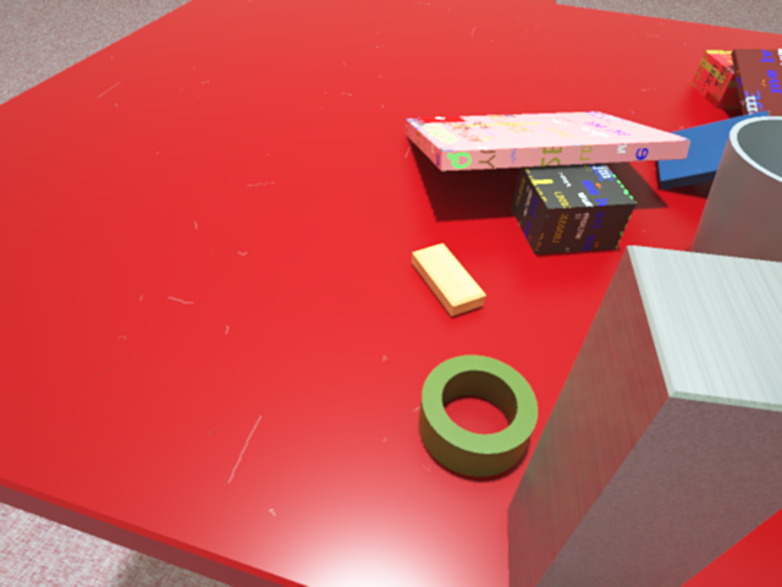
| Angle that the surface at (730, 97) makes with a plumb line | 0 degrees |
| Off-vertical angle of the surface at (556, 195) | 90 degrees |
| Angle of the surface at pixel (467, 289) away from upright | 89 degrees |
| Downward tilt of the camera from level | 45 degrees |
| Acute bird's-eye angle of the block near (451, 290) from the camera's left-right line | 64 degrees |
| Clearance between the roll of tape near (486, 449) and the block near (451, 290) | 4.0 cm |
